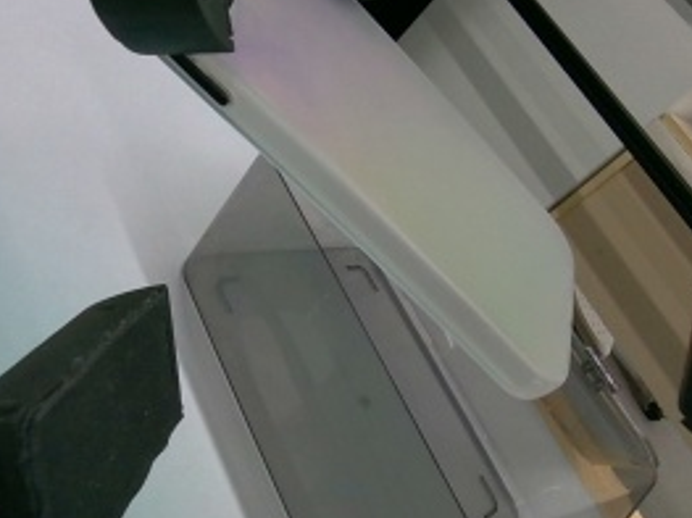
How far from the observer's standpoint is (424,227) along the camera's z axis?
5.10 inches

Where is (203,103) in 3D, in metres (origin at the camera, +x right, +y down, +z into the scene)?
(-0.102, -0.112, 0.425)

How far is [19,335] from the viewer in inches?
9.71

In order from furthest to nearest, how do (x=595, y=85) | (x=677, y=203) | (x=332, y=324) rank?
(x=595, y=85) → (x=677, y=203) → (x=332, y=324)

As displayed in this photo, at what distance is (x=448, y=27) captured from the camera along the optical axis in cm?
159.2

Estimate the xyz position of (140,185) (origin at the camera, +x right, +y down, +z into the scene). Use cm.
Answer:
(-11.8, -4.2, 34.0)

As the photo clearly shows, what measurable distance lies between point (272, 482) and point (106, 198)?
0.175m

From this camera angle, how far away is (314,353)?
0.809 feet

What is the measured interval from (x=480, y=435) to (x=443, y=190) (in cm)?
28.4

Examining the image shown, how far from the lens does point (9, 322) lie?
24.8 centimetres

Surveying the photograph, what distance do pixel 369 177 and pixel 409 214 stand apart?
1.2cm

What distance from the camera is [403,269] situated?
0.123 meters

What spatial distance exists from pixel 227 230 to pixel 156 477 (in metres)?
0.117

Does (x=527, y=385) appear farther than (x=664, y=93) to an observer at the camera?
No

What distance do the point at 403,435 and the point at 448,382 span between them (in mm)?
193

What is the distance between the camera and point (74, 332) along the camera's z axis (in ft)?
0.252

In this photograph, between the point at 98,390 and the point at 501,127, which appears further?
the point at 501,127

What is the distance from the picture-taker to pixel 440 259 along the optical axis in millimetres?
126

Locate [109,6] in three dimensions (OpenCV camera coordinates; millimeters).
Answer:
(-41, -44, 104)

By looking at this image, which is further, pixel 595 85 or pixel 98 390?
pixel 595 85

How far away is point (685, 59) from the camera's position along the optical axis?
1.210 meters

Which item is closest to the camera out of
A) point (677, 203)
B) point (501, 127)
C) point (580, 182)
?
point (677, 203)

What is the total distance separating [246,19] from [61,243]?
0.198 meters
